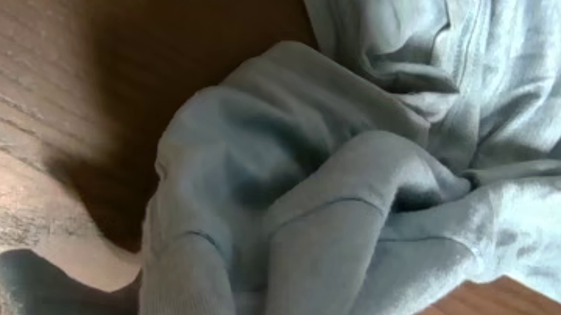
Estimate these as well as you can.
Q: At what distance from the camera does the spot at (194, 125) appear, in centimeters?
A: about 17.7 cm
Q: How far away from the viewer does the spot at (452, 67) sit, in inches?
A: about 9.0 in
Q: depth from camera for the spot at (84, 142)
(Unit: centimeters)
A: about 18.2 cm
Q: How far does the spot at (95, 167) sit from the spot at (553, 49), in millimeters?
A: about 208 mm
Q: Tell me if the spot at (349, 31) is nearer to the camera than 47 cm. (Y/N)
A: Y
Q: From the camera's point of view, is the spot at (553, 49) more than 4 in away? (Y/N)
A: Y
